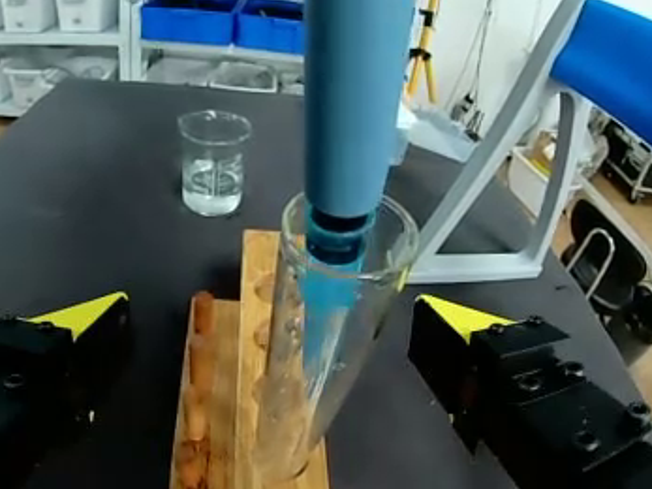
[request] How far are the spot at pixel (179,380) and the spot at pixel (523,283) from each other?
[1] 6.6 inches
[2] 3.3 inches
[3] 12.9 inches
[reply] [3]
[request] Which is farther out, the spot at pixel (14,288) or the spot at pixel (457,10)?
[1] the spot at pixel (14,288)
[2] the spot at pixel (457,10)
[reply] [2]
[request] How far from the camera would you say the spot at pixel (185,170) is?
[1] 13.5 inches
[2] 7.2 inches
[3] 3.8 inches
[reply] [1]
[request] For the log: distance between the spot at pixel (589,350) and the spot at pixel (457,10)?
[1] 20.4 inches
[2] 197.3 inches
[3] 92.6 inches
[4] 43.5 inches
[reply] [3]
[request] Estimate the distance that separates the spot at pixel (185,170) and the spot at pixel (14,288).
[1] 7.5 inches
[2] 4.3 inches
[reply] [1]
[request] Find which of the spot at pixel (104,51) and the spot at pixel (589,350) lies farther from the camera.
[1] the spot at pixel (589,350)
[2] the spot at pixel (104,51)
[reply] [2]
[request] How do the spot at pixel (523,283) and the spot at pixel (179,380) compare, which is closer to the camera?
[1] the spot at pixel (523,283)
[2] the spot at pixel (179,380)
[reply] [2]
